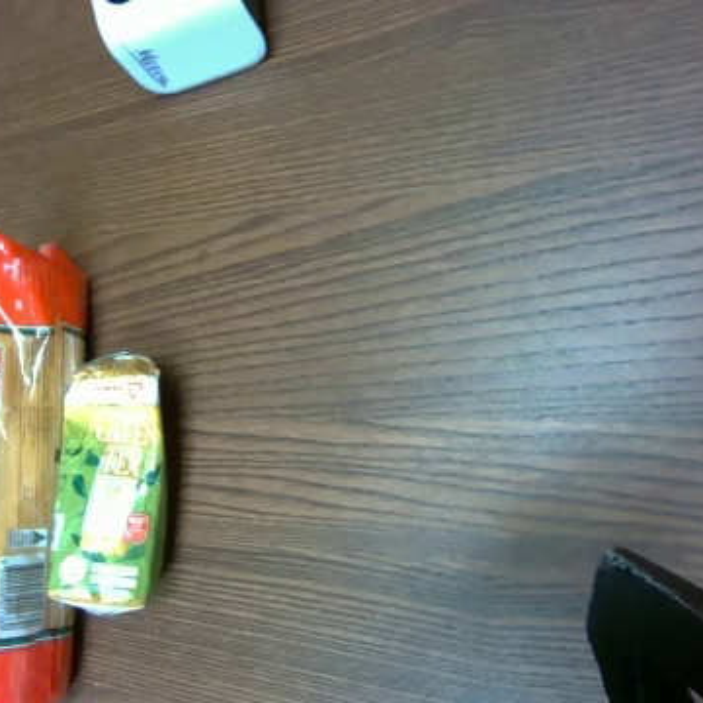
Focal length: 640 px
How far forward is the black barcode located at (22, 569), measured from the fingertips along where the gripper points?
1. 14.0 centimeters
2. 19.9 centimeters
2
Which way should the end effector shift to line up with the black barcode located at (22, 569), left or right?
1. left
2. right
1
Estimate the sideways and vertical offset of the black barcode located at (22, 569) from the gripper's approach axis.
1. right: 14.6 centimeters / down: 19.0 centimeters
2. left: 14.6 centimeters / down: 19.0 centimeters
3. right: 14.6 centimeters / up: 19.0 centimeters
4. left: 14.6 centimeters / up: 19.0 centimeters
2
